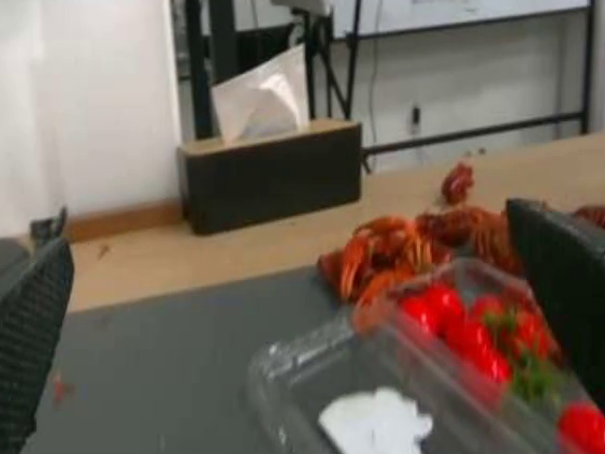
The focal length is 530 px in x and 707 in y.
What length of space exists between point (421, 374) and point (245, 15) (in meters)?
2.269

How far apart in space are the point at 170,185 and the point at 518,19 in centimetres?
265.5

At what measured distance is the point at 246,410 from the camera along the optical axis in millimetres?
348

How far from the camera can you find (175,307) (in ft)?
1.558

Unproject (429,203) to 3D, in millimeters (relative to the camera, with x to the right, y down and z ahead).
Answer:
(153, -23, 668)

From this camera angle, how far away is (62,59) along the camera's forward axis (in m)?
0.603

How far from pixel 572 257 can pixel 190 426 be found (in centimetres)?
28.3

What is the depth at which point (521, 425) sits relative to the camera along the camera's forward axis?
0.937 feet

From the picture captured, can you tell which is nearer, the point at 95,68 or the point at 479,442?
the point at 479,442

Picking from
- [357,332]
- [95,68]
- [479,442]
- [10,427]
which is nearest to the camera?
[10,427]

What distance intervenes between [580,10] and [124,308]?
124.04 inches

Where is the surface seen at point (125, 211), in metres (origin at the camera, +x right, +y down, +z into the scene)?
(-0.233, -0.015, 0.666)

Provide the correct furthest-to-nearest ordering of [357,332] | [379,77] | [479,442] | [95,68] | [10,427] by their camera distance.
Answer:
[379,77] → [95,68] → [357,332] → [479,442] → [10,427]

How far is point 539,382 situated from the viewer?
32.1 cm

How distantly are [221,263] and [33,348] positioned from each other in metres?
0.465

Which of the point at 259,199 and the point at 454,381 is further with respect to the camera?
the point at 259,199

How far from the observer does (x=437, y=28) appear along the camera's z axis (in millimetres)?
2700

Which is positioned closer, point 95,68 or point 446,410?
point 446,410

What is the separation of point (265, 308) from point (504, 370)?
7.99 inches

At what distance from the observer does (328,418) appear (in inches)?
13.01

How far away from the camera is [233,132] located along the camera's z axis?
0.634 meters

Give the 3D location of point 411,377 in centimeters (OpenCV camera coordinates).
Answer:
(6.8, 7.2, 34.9)

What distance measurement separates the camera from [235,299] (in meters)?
0.480
